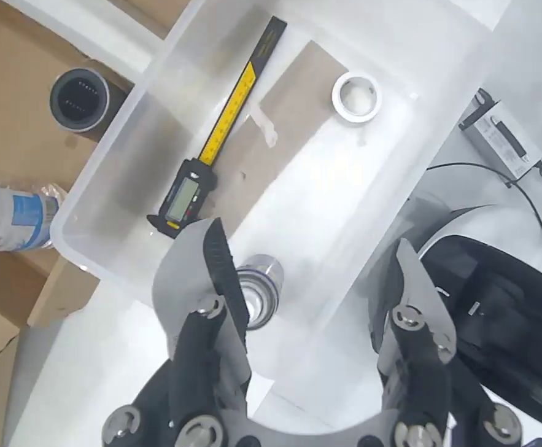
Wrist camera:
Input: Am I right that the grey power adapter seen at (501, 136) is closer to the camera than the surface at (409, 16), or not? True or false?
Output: false
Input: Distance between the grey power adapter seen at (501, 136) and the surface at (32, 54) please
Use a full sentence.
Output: The real-world distance between the grey power adapter seen at (501, 136) and the surface at (32, 54) is approximately 43.9 inches.
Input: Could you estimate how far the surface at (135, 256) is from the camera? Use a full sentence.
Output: The distance from the camera to the surface at (135, 256) is 12.2 inches.
